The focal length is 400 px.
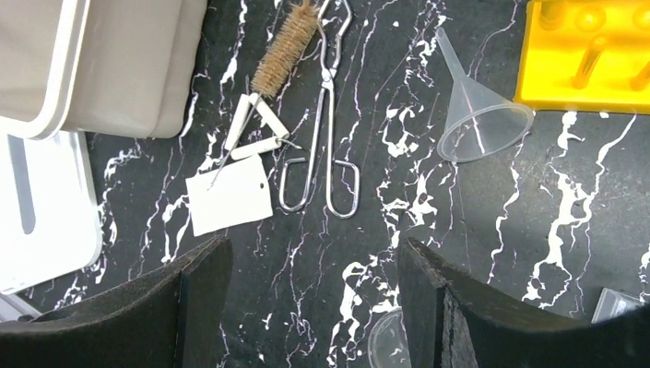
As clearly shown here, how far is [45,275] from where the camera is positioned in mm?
493

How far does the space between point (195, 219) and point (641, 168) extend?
1.216 feet

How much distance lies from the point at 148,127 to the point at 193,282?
31.1 cm

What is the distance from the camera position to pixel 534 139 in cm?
28.1

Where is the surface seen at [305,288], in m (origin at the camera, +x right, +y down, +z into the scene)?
(-0.017, 0.092, 0.351)

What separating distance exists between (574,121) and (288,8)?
261mm

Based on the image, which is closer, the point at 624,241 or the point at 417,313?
the point at 417,313

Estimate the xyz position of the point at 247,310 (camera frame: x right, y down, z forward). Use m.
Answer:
(-0.073, 0.120, 0.375)

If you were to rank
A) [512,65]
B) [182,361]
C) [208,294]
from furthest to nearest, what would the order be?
[512,65]
[208,294]
[182,361]

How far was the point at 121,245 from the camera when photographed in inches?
17.90

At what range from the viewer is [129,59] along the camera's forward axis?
1.109 feet

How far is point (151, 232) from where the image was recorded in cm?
43.5

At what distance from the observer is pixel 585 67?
0.750 ft

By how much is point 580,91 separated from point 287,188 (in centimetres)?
23.7

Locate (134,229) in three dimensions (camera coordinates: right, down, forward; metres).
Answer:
(-0.213, 0.051, 0.447)

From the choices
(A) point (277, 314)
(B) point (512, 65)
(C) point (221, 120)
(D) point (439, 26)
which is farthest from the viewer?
(C) point (221, 120)

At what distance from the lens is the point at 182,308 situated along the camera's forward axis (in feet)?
0.321

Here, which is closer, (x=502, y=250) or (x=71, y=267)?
(x=502, y=250)

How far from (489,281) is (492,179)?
0.075 meters

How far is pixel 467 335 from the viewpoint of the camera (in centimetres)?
7.1

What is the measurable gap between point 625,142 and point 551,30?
0.089 metres

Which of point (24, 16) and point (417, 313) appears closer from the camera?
point (417, 313)

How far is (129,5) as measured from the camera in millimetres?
324
